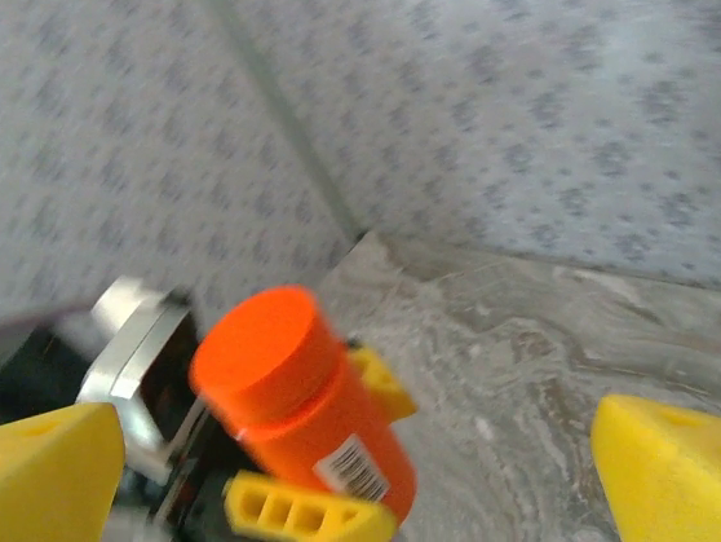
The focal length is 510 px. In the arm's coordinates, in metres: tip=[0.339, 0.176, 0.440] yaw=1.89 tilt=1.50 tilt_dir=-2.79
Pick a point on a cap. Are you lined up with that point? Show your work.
Cap: pixel (256, 338)
Spot straight below the gripper: below the picture
Gap right in the picture ≈ -0.049 m
Gap up in the picture ≈ 0.070 m
Picture right, in the arm's axes = (cos(yaw), sin(yaw)) = (cos(1.89), sin(1.89)) = (-0.314, 0.949)
Picture up, in the arm's axes = (-sin(yaw), cos(yaw)) = (-0.949, -0.314)
Move = gap right × picture right + gap up × picture up = -0.049 × (-0.314, 0.949) + 0.070 × (-0.949, -0.314) = (-0.051, -0.068) m
Goal = tip + move = (0.339, 0.176) + (-0.051, -0.068) = (0.288, 0.108) m
Distance to move = √((-0.051)² + (-0.068)²) = 0.085 m
Lined up (within 0.02 m)? 0.085 ≥ 0.02, so no
